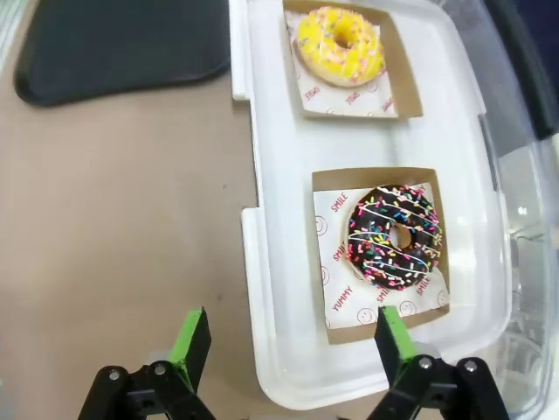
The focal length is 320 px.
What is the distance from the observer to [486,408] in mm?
64

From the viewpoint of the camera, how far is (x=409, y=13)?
0.290m

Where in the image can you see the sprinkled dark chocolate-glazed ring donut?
(395, 239)

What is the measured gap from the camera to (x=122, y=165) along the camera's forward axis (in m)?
0.267

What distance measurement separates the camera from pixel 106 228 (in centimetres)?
26.4

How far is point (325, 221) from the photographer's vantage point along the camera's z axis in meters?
0.255

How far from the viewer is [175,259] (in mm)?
263

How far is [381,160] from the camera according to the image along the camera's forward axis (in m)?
0.270

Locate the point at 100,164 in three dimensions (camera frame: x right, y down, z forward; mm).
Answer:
(-162, -52, 264)

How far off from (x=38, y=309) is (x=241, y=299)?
0.213 metres

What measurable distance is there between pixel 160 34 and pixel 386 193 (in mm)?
270

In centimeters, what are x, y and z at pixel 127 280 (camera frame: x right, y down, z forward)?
(-13.1, 5.4, 25.9)

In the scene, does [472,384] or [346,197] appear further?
[346,197]

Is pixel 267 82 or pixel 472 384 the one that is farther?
pixel 267 82

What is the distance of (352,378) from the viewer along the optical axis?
23.6 centimetres

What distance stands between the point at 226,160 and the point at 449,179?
0.212m

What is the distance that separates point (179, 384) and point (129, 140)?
0.241m
